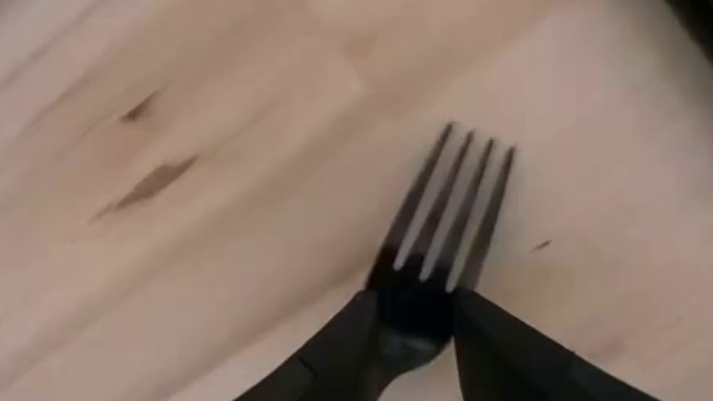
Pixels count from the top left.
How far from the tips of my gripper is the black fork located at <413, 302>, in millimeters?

6 mm

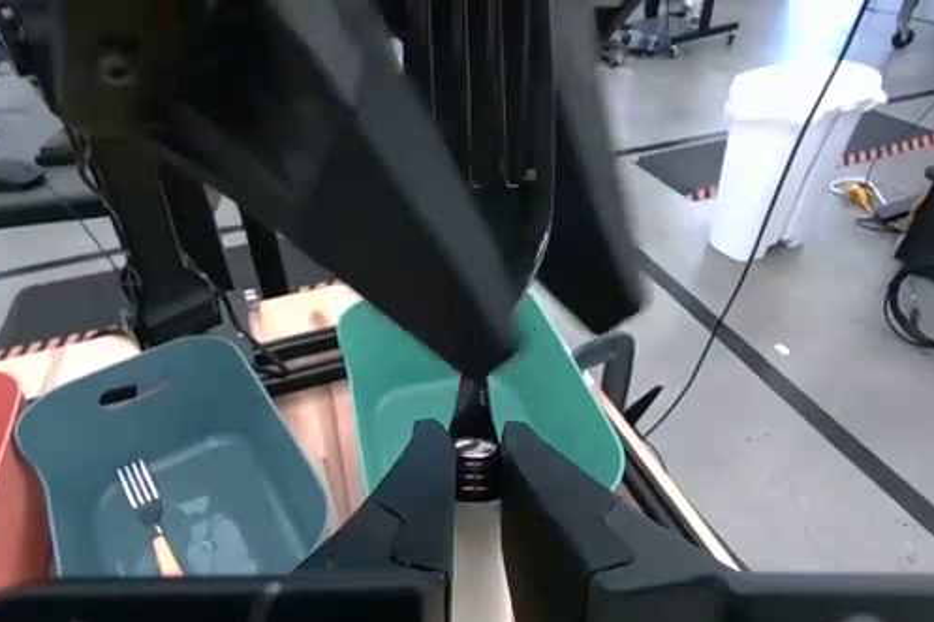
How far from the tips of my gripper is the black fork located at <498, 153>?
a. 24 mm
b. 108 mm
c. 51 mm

c. 51 mm

